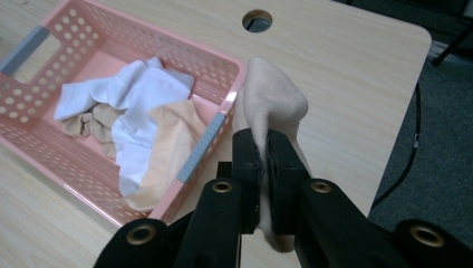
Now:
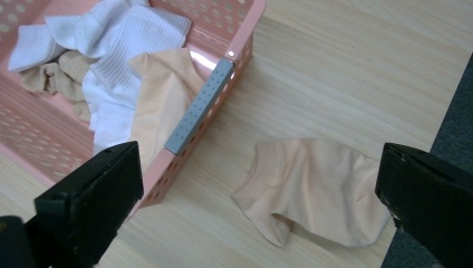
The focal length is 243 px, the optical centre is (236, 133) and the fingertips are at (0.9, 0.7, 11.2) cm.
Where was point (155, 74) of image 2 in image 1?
[167, 121]
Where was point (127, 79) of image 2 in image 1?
[146, 125]
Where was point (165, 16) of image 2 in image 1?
[175, 75]
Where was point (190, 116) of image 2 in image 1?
[194, 155]
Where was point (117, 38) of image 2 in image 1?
[138, 93]
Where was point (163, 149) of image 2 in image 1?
[175, 179]
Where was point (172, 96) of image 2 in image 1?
[180, 137]
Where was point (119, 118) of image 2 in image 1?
[139, 155]
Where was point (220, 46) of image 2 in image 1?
[216, 96]
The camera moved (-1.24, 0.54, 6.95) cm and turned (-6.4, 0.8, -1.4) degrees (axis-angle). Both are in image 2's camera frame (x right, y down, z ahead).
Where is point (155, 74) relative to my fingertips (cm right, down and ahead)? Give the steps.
Match in image 1: (167, 121)
Lens distortion: small
Corrected for the turn = (167, 121) rotated by (6.4, -0.8, 1.4) degrees = (163, 92)
Shift in y = 92 - 74 = 18 px
Pixels from centre = 92 - 133 = -41 px
Depth = (focal length * move down - pixels from centre * move ahead) / shift = (243 * 0.54 - (-41) * 6.95) / 18 = (131.22 - (-284.95)) / 18 = 416.17 / 18 = 23.1 cm
Right of the camera = (x - centre x) * depth / focal length = (155 - 236) * 23.1 / 243 = -7.7 cm
Down from the camera = (y - centre y) * depth / focal length = (74 - 133) * 23.1 / 243 = -5.6 cm
From the fingertips = (right, down, depth) - fingertips = (-7.7, -5.6, 23.1) - (0.9, 0.7, 11.2) = (-8.6, -6.3, 11.9) cm
Between the fingers? no
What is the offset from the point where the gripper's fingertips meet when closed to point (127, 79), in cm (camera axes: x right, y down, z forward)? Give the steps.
Match in image 1: (146, 125)
Lens distortion: small
Corrected for the turn = (146, 125) rotated by (6.4, -0.8, 1.4) degrees = (142, 95)
Shift in y = 95 - 79 = 16 px
Pixels from centre = 95 - 133 = -38 px
Depth = (focal length * move down - pixels from centre * move ahead) / shift = (243 * 0.54 - (-38) * 6.95) / 16 = (131.22 - (-264.1)) / 16 = 395.32 / 16 = 24.7 cm
Right of the camera = (x - centre x) * depth / focal length = (127 - 236) * 24.7 / 243 = -11.1 cm
Down from the camera = (y - centre y) * depth / focal length = (79 - 133) * 24.7 / 243 = -5.5 cm
From the fingertips = (right, down, depth) - fingertips = (-11.1, -5.5, 24.7) - (0.9, 0.7, 11.2) = (-12.0, -6.2, 13.5) cm
Between the fingers? no
